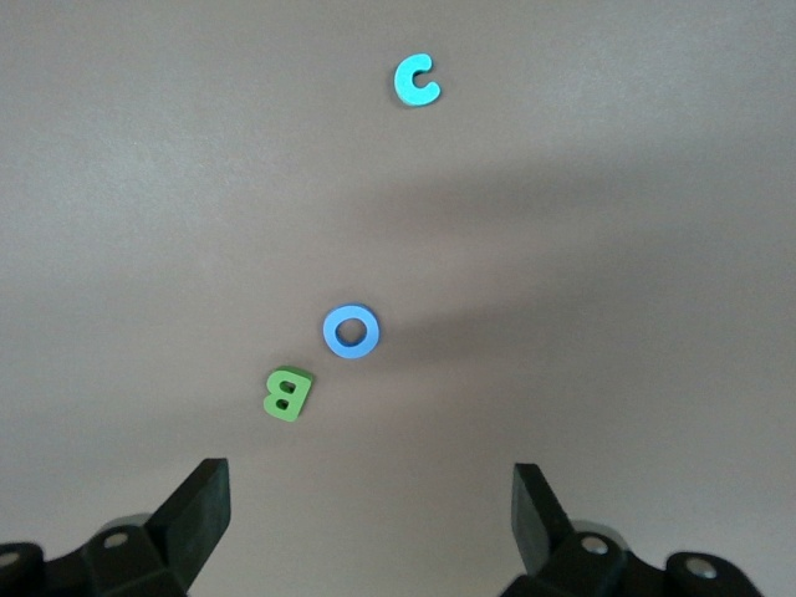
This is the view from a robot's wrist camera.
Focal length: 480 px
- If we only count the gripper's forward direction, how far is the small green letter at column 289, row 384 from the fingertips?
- The small green letter at column 289, row 384 is 13.4 cm ahead.
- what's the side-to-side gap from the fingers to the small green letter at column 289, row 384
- Close to 6.0 cm left.
